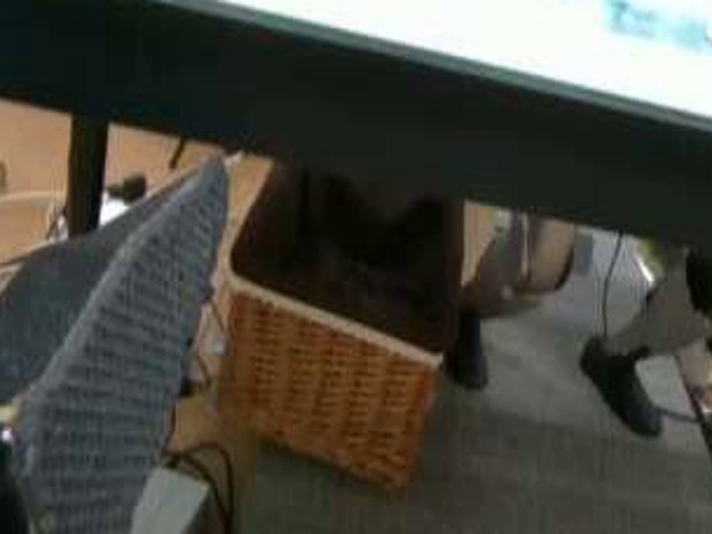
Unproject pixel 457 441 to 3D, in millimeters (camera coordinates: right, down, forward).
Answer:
(168, 209, 1220)

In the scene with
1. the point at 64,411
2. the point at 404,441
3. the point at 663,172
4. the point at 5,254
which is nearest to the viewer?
the point at 64,411

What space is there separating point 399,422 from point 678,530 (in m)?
0.45

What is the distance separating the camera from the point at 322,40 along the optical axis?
26.5cm

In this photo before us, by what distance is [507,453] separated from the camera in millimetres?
1214

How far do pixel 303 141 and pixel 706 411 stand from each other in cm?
135.6

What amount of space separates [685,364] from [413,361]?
75.9 centimetres

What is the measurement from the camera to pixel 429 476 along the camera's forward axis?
3.780 feet

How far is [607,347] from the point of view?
1360 mm

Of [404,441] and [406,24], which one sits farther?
[404,441]

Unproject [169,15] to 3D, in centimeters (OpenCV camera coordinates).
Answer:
(-6.3, -6.5, 26.8)

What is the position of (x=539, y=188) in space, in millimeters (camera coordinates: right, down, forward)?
(70, -22, 280)

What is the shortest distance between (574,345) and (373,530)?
58.4cm

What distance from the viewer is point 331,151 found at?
28.4cm

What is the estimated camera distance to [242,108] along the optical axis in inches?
11.04

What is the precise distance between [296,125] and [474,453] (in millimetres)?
984

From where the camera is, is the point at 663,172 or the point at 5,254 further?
the point at 5,254

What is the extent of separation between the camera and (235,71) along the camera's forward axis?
0.898 feet

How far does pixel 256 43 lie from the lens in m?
0.27

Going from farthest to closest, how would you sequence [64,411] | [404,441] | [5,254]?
1. [5,254]
2. [404,441]
3. [64,411]

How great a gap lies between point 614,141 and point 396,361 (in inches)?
31.53

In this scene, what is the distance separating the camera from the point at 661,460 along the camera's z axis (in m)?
1.25

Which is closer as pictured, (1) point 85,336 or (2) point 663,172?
(1) point 85,336
